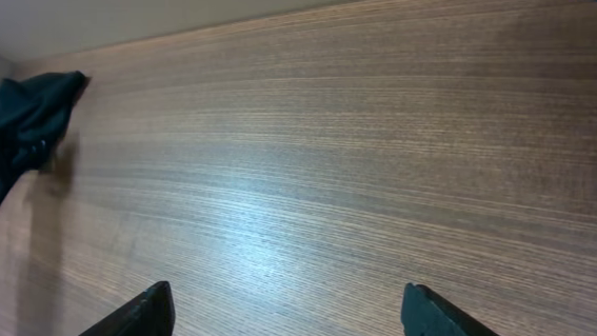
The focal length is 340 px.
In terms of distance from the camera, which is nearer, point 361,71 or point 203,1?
point 361,71

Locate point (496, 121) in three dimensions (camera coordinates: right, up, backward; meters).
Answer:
(0.153, 0.036, -0.264)

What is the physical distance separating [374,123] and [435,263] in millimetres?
131

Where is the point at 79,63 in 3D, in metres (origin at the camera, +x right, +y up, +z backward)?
(-0.417, 0.198, -0.645)

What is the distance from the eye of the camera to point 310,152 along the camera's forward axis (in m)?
0.33

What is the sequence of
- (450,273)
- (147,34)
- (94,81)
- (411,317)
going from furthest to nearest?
(94,81)
(147,34)
(450,273)
(411,317)

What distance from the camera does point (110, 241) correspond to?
0.42 metres

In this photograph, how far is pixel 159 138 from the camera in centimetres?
44.7

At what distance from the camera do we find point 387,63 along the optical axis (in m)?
0.33

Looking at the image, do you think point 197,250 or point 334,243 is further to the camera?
point 197,250

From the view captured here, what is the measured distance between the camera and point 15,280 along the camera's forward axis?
478 mm

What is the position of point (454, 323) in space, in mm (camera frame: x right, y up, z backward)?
(32, -32, -68)

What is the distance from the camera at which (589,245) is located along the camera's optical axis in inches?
8.30

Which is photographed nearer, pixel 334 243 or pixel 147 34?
pixel 334 243

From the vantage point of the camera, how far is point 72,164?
1.718 ft

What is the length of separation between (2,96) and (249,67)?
1.610ft

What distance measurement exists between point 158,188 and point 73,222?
0.528 ft

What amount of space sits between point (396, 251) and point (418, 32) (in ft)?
0.68

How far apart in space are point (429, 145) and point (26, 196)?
2.039 ft

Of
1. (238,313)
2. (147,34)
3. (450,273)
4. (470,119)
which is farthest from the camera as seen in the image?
(147,34)

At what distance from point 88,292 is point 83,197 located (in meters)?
0.14

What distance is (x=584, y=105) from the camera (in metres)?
0.24

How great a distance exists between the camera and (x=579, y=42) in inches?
10.15
